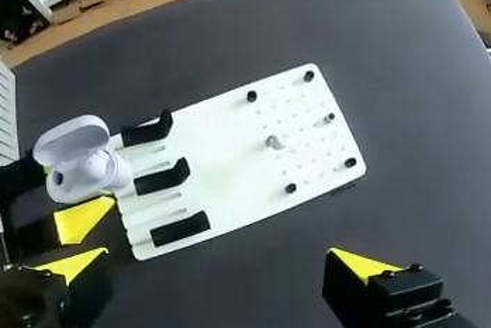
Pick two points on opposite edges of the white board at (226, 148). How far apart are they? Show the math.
Real size ≈ 15.6 cm
Opposite edges: (208, 100), (254, 221)
Apparent size = √((254 − 208)² + (221 − 100)²) = 129 px
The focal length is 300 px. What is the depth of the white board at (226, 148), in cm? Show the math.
Distance = focal length × real size ÷ apparent size = 300 × 15.6 ÷ 129 = 36.3 cm
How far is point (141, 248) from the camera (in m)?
0.33
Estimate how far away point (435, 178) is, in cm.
33.1
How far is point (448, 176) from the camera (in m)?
0.33
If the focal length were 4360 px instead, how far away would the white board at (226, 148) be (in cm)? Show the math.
Distance = focal length × real size ÷ apparent size = 4360 × 15.6 ÷ 129 = 527.3 cm
